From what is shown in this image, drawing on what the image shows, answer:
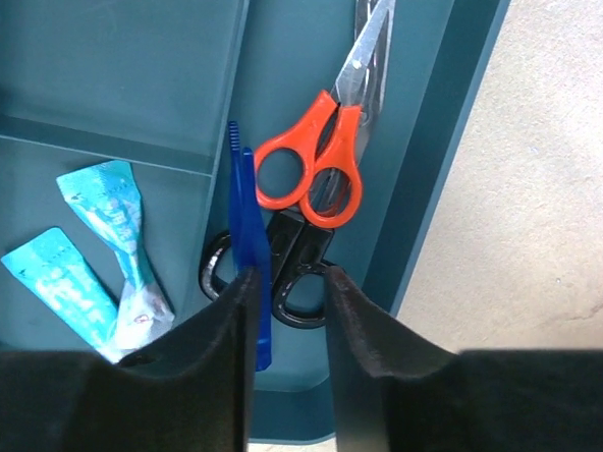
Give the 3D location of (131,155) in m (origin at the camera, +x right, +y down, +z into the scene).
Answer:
(-0.054, -0.023, 0.141)

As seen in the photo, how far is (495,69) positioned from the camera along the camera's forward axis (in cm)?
17.2

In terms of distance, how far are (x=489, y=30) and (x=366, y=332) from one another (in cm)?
10.5

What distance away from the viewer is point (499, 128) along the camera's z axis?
0.181 metres

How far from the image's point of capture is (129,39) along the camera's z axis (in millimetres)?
143

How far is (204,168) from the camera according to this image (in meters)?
0.146

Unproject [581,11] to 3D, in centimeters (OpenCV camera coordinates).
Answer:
(10.8, -8.3, 17.0)

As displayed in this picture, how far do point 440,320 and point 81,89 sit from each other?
0.179m

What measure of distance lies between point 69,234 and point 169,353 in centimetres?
10.7

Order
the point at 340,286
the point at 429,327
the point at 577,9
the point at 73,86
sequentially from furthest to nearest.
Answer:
the point at 429,327 → the point at 577,9 → the point at 73,86 → the point at 340,286

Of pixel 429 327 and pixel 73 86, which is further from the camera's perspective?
pixel 429 327

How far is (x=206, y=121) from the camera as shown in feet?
0.514

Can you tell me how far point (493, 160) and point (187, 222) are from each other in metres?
0.128

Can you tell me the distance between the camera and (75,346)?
0.585 ft

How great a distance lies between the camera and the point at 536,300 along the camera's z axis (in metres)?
0.219

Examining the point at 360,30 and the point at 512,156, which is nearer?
the point at 360,30

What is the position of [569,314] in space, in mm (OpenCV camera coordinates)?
(138, 45, 226)

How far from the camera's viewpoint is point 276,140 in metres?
0.159

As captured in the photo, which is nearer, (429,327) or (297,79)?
(297,79)

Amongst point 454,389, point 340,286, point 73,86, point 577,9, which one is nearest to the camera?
point 454,389

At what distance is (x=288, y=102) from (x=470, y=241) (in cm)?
10.3

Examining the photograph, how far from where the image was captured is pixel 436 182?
152 mm

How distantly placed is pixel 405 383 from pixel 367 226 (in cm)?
14.3
